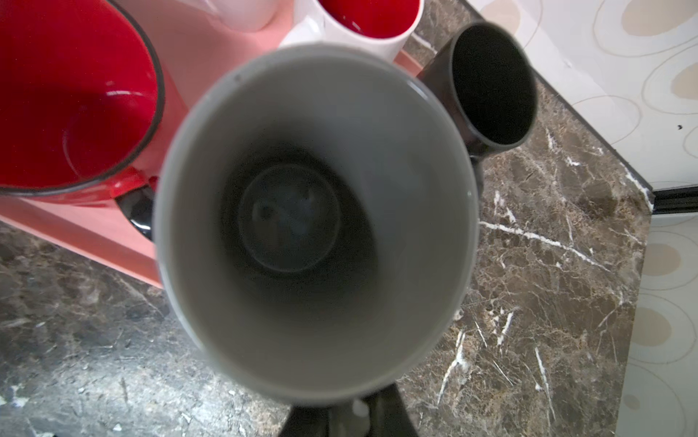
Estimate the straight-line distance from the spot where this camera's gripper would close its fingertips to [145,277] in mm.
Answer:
150

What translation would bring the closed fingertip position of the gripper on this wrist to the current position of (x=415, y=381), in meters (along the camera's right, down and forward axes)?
(0.065, 0.097, 0.141)

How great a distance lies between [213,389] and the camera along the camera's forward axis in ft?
0.597

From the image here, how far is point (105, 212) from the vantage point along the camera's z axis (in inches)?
6.57

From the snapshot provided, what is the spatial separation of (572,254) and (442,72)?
0.318 metres

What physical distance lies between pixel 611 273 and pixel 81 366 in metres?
0.581

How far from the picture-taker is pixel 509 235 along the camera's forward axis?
28.9cm

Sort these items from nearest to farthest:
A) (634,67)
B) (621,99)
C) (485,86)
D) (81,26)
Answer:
(81,26) < (485,86) < (634,67) < (621,99)

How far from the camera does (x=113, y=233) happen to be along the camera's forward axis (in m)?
0.167

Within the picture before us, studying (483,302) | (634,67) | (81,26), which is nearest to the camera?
(81,26)

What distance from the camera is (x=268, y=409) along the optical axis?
19.3 centimetres

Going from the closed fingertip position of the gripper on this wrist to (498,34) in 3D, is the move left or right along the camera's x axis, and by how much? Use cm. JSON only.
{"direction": "right", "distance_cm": 10.4}

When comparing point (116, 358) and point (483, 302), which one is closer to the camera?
point (116, 358)

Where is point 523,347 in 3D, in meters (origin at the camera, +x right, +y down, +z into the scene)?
(0.204, 0.141, 0.283)

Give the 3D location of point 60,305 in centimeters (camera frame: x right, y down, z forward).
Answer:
(-18.7, 5.3, 15.8)

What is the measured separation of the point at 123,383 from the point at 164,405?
30mm

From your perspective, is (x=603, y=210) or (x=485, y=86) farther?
(x=603, y=210)

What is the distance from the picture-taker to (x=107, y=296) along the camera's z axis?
16.6 centimetres

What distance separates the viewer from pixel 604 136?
0.395 metres

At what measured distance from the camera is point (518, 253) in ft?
0.957

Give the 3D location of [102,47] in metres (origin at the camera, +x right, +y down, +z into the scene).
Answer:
(-0.127, -0.082, 0.126)

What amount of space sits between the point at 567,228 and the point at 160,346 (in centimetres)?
45.7

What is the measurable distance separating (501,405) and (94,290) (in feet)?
1.258

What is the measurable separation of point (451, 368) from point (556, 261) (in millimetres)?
195

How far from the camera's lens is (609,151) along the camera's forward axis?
367mm

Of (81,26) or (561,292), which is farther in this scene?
(561,292)

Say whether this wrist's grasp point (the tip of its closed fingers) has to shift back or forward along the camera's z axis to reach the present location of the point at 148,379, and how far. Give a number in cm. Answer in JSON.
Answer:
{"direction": "forward", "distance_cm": 7.5}
